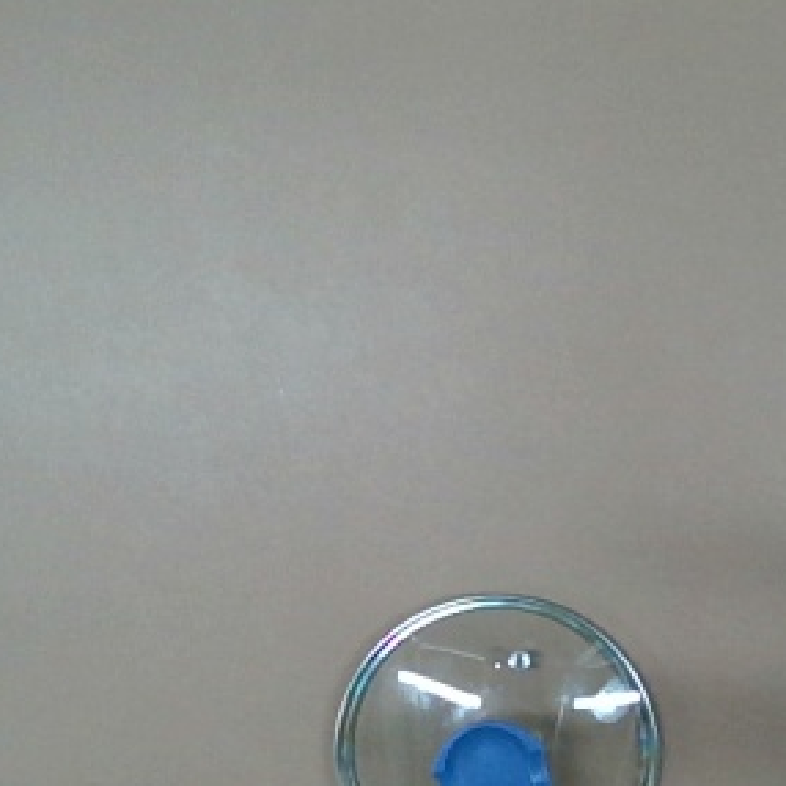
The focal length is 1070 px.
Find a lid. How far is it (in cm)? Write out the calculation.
Location: (496, 751)
Endpoints: (336, 751), (660, 751)
Apparent size = 660 − 336 = 324 px
Real size ≈ 17.4 cm
Distance = focal length × real size / apparent size = 1070 × 17.4 / 324 = 57.5 cm
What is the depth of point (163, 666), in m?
0.570
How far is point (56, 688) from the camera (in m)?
0.572
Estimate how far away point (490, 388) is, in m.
0.556
